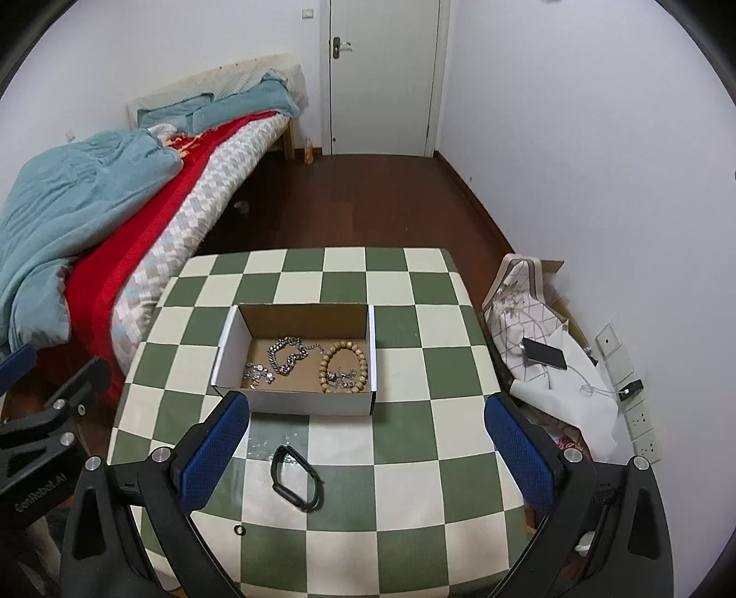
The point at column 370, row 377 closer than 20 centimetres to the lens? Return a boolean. False
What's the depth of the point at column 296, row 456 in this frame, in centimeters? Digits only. 27.5
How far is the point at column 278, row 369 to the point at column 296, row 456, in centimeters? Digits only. 12.3
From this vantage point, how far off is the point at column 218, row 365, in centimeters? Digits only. 28.2
